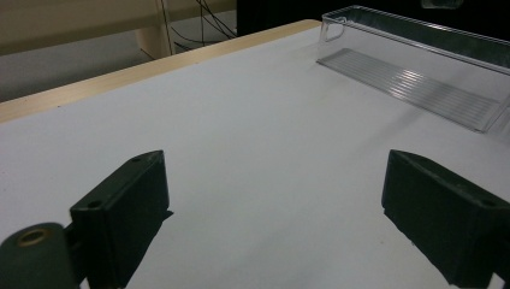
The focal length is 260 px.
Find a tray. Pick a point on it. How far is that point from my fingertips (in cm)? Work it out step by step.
Where the fingertips would meet: pixel (277, 161), depth: about 11.4 cm
Tray: pixel (422, 66), depth: about 36.8 cm
Forward = object depth - fingertip depth = 36.8 - 11.4 = 25.4 cm
Right of the fingertips: about 22.9 cm
Down from the fingertips: about -11.8 cm
Total distance = sqrt(forward^2 + right^2 + down^2) = sqrt(25.4^2 + 22.9^2 + (-11.8)^2) = 36.2 cm
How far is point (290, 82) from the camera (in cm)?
39.4
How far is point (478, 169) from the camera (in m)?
0.272
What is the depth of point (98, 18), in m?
1.382
